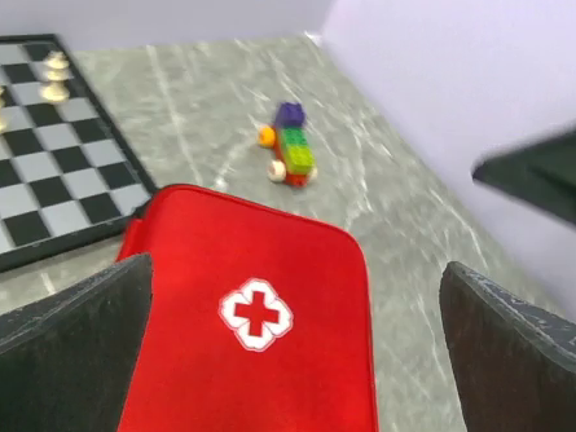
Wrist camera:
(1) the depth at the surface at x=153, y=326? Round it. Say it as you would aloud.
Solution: Thirty-nine centimetres.
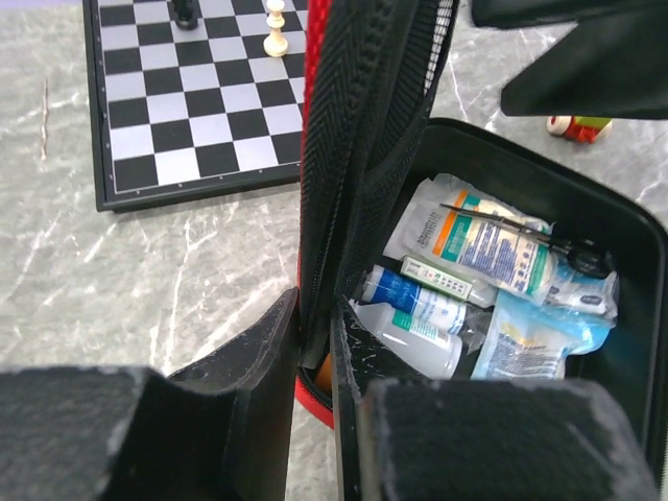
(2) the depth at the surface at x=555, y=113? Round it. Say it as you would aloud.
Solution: Eighteen centimetres.
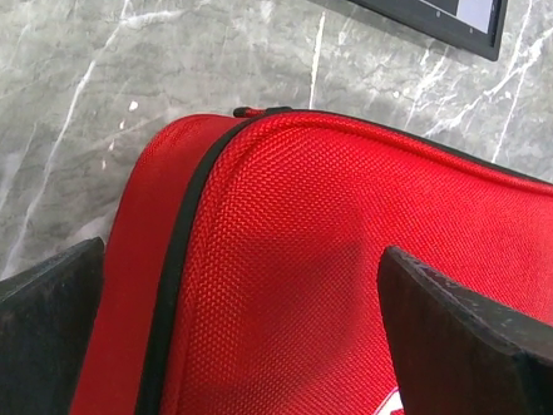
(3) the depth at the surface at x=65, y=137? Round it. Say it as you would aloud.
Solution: Twenty centimetres.
